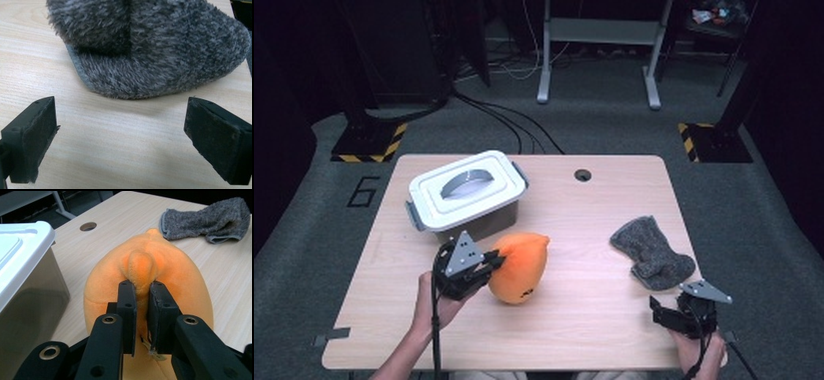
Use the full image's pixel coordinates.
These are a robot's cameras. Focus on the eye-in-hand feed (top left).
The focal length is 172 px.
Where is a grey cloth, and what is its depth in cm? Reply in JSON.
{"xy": [151, 47], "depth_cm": 10.9}
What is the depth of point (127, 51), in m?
0.135
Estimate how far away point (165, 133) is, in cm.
12.0
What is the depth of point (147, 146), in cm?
11.5
